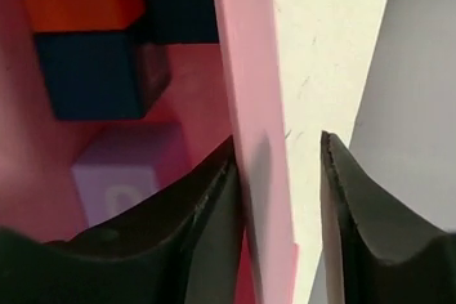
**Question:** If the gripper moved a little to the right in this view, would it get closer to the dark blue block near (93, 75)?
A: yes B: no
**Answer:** B

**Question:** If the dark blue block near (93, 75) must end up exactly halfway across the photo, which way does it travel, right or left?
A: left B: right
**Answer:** B

